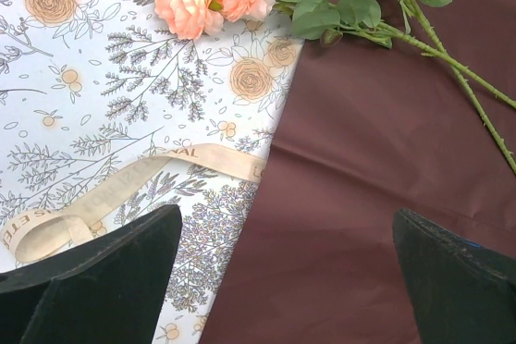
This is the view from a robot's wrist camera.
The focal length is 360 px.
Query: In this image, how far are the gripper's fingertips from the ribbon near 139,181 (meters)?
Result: 0.218
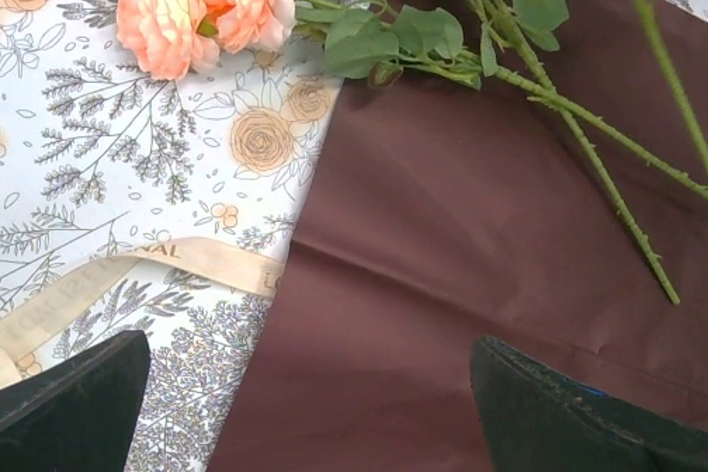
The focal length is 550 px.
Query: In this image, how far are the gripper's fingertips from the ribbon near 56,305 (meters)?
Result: 0.225
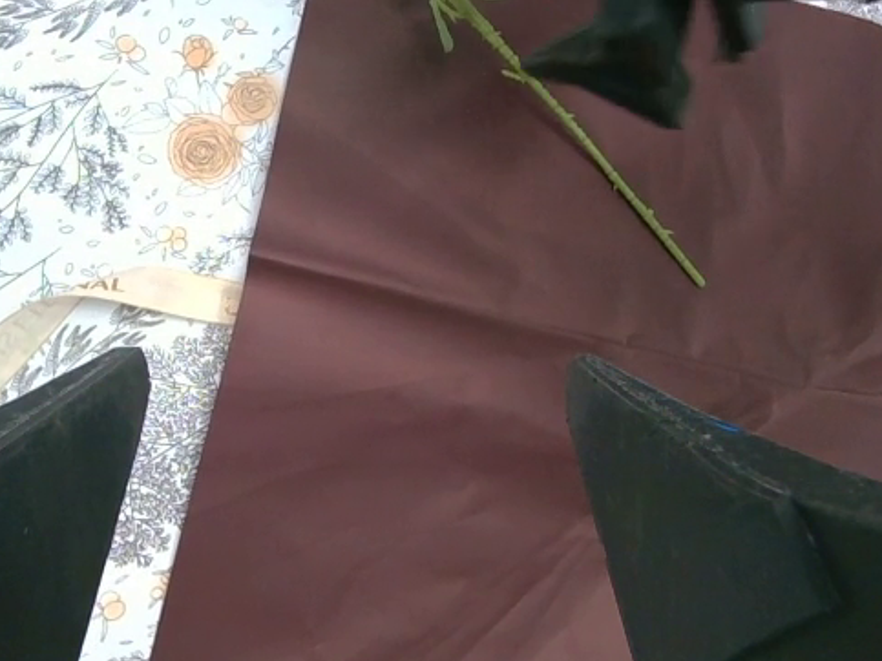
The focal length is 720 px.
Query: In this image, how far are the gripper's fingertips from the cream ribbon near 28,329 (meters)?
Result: 0.275
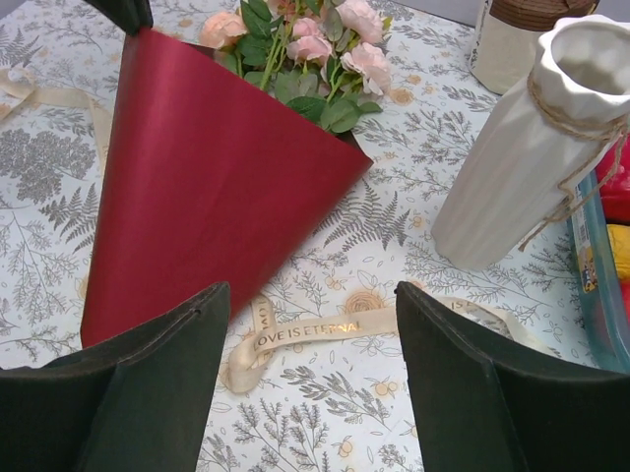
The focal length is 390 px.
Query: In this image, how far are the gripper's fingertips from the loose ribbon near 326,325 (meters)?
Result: 0.251
